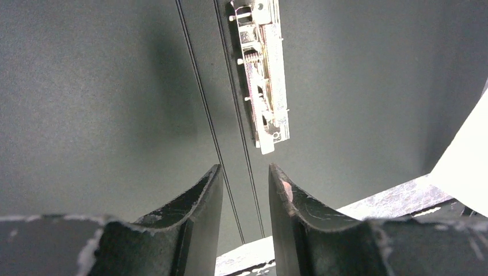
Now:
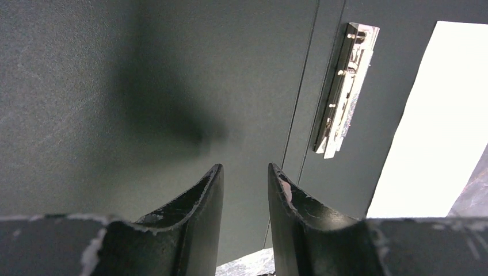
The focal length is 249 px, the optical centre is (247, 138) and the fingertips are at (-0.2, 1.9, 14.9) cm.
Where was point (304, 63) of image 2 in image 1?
[195, 65]
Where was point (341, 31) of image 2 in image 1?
[223, 15]
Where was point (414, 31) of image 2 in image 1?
out of view
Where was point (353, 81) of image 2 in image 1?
[265, 64]
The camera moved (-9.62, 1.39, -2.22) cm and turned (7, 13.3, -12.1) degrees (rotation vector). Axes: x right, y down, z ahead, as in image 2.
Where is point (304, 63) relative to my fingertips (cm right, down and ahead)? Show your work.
Match in image 1: (195, 65)
Lens distortion: small
Corrected for the turn = (195, 65) rotated by (-7, -13.3, 12.1) degrees = (148, 77)
Parallax in x = 148 - 304 = -156 px
Pixels from centre = 148 - 247 = -99 px
Depth = (focal length * move right - pixels from centre * move ahead) / parallax = (249 * (-9.62) - (-99) * (-2.22)) / (-156) = (-2395.38 - 219.78) / (-156) = -2615.16 / (-156) = 16.8 cm
Right of the camera = (x - centre x) * depth / focal length = (304 - 247) * 16.8 / 249 = 3.8 cm
Down from the camera = (y - centre y) * depth / focal length = (63 - 138) * 16.8 / 249 = -5.1 cm
From the fingertips = (right, down, depth) - fingertips = (3.8, -5.1, 16.8) - (-0.2, 1.9, 14.9) = (4.0, -7.0, 1.9) cm
Between the fingers? no
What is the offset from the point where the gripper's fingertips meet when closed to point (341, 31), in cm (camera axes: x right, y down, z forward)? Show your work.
Match in image 1: (223, 15)
Lens distortion: small
Corrected for the turn = (223, 15) rotated by (-7, -13.3, 12.1) degrees = (189, 39)
Parallax in x = 189 - 341 = -152 px
Pixels from centre = 189 - 247 = -58 px
Depth = (focal length * move right - pixels from centre * move ahead) / parallax = (249 * (-9.62) - (-58) * (-2.22)) / (-152) = (-2395.38 - 128.76) / (-152) = -2524.14 / (-152) = 16.6 cm
Right of the camera = (x - centre x) * depth / focal length = (341 - 247) * 16.6 / 249 = 6.3 cm
Down from the camera = (y - centre y) * depth / focal length = (31 - 138) * 16.6 / 249 = -7.1 cm
From the fingertips = (right, down, depth) - fingertips = (6.3, -7.1, 16.6) - (-0.2, 1.9, 14.9) = (6.5, -9.0, 1.7) cm
Between the fingers? no
